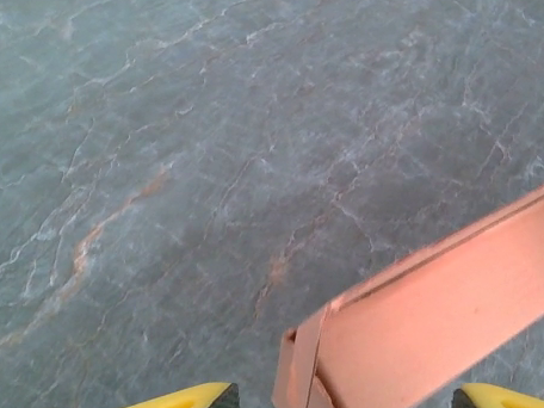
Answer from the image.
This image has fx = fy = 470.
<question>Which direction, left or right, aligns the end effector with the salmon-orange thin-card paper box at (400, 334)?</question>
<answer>Right.</answer>
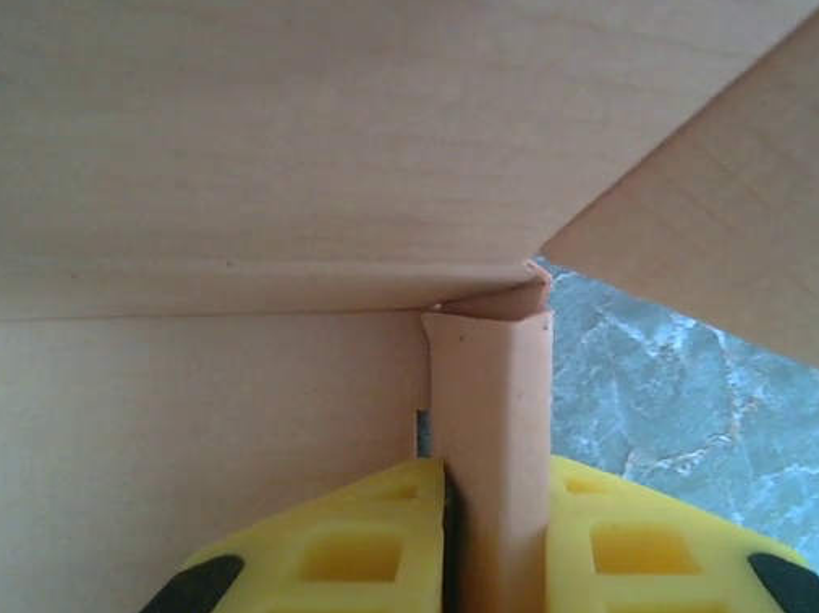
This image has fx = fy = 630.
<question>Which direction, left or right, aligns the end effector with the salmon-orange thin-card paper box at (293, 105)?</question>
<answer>Left.</answer>
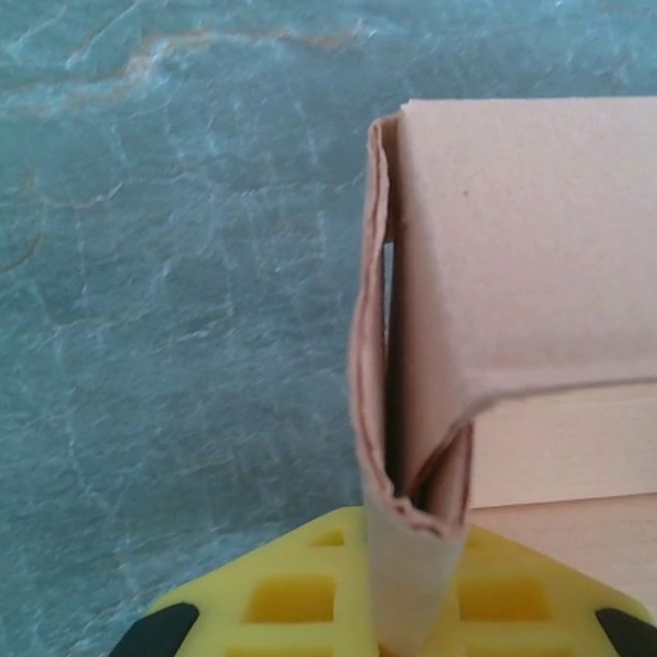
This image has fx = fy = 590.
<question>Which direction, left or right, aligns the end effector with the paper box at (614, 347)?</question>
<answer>Right.</answer>
